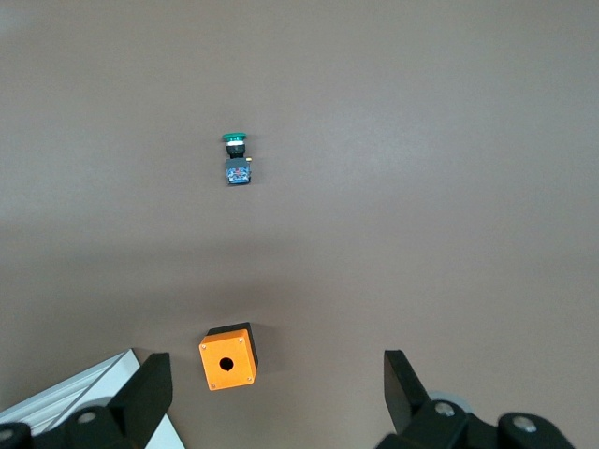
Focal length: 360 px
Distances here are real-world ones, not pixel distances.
<question>Tell me the distance between the point at [55, 234] and the point at [299, 166].</question>
<answer>The distance from the point at [55, 234] to the point at [299, 166] is 16.7 inches.</answer>
<question>How far does the point at [416, 147] sit from the point at [275, 65]?</question>
<answer>distance from the point at [275, 65] to the point at [416, 147] is roughly 10.3 inches</answer>
<question>Calculate the distance from the point at [506, 210] to the point at [370, 408].</question>
<answer>The segment joining the point at [506, 210] and the point at [370, 408] has a length of 16.3 inches.</answer>
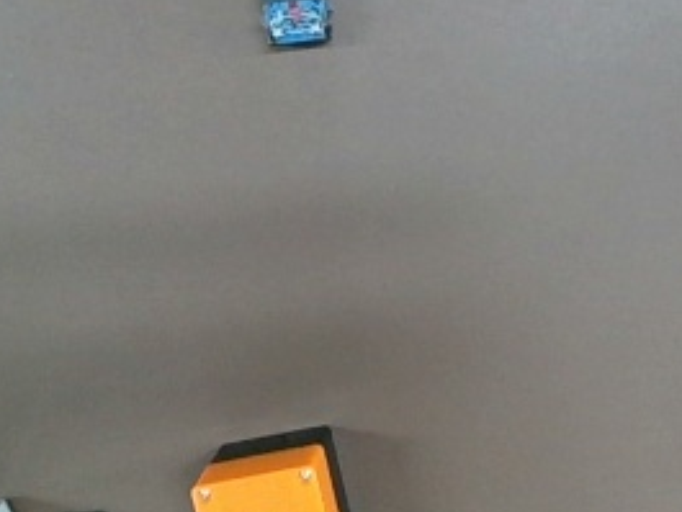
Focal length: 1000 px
<question>Tell me the distance between the point at [132, 86] and the point at [680, 83].</question>
<answer>The distance from the point at [132, 86] to the point at [680, 83] is 12.9 inches.</answer>
<question>How far does the point at [19, 114] sit from the point at [302, 423]?</question>
<answer>distance from the point at [302, 423] to the point at [19, 114] is roughly 10.0 inches</answer>
<question>Calculate the distance from the point at [37, 147] to the point at [624, 346].</question>
<answer>The segment joining the point at [37, 147] and the point at [624, 346] has a length of 14.8 inches.</answer>
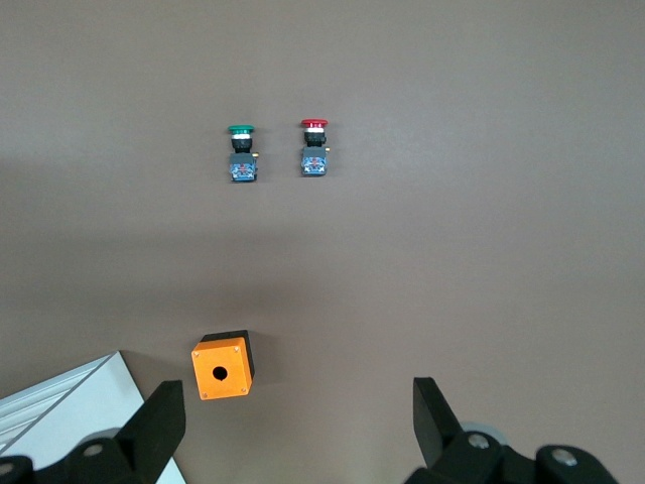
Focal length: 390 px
<question>Tell me the distance between the point at [367, 46] and the point at [18, 384].</question>
<answer>The distance from the point at [367, 46] to the point at [18, 384] is 30.0 inches.</answer>
<question>How far does the point at [604, 142] sit from the point at [294, 450]?</question>
<answer>distance from the point at [294, 450] to the point at [604, 142] is roughly 27.4 inches</answer>
<question>Calculate the distance from the point at [220, 149] to the point at [429, 375].</question>
<answer>The segment joining the point at [220, 149] and the point at [429, 375] has a length of 19.3 inches.</answer>
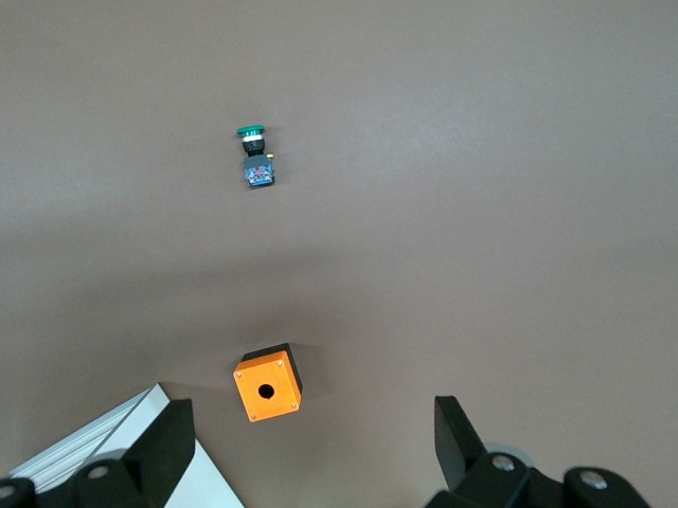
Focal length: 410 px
<question>Tell me the distance between the point at [188, 96] and the point at [202, 333].</question>
<answer>The distance from the point at [188, 96] to the point at [202, 333] is 13.3 inches.</answer>
<question>How far does the point at [354, 424] sit from the point at [63, 397]?</question>
<answer>distance from the point at [63, 397] to the point at [354, 424] is roughly 17.8 inches</answer>
<question>Calculate the distance from the point at [298, 470] to the point at [158, 181].</question>
<answer>The segment joining the point at [298, 470] and the point at [158, 181] has a length of 19.4 inches.</answer>
